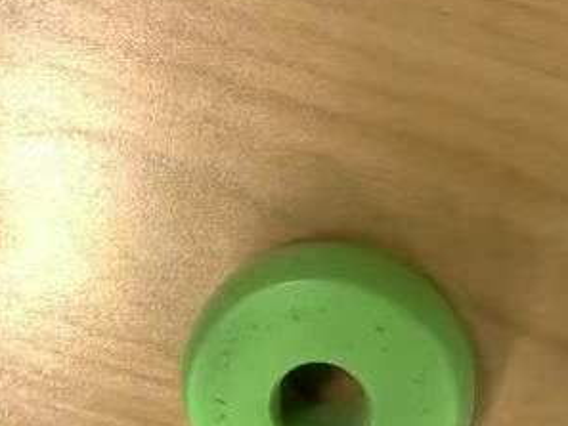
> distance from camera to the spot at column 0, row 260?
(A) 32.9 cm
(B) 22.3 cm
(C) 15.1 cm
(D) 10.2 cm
C
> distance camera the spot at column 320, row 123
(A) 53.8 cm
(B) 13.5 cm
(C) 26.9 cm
B
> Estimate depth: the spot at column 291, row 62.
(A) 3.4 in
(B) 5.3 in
B
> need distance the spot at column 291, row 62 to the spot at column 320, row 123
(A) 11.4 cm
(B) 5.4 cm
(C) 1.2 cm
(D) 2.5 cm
C
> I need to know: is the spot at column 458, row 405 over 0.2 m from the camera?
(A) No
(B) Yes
A
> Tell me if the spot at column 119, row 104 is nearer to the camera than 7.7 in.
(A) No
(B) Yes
B
